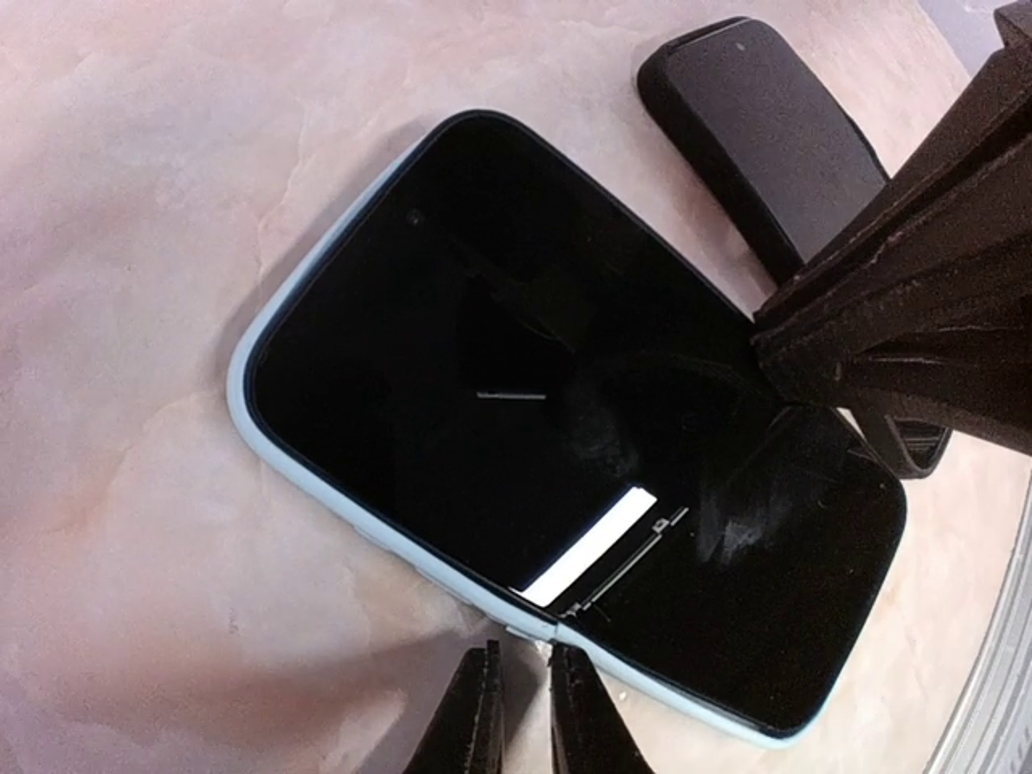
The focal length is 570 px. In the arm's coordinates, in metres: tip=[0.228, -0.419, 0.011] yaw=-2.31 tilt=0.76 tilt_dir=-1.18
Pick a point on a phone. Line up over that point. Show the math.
Phone: pixel (492, 370)
Where the gripper would land: (515, 664)
Offset right in the picture ≈ -0.006 m
Offset up in the picture ≈ 0.054 m
Picture right, in the arm's axes = (cos(yaw), sin(yaw)) = (cos(-2.31), sin(-2.31)) = (-0.674, -0.739)
Picture up, in the arm's axes = (-sin(yaw), cos(yaw)) = (0.739, -0.674)
Move = offset right × picture right + offset up × picture up = -0.006 × (-0.674, -0.739) + 0.054 × (0.739, -0.674) = (0.044, -0.032) m
Target = tip + move = (0.228, -0.419) + (0.044, -0.032) = (0.272, -0.451) m
Length of the move = √(0.044² + (-0.032)²) = 0.054 m
Lined up before the move (within 0.02 m)? 0.054 ≥ 0.02, so no
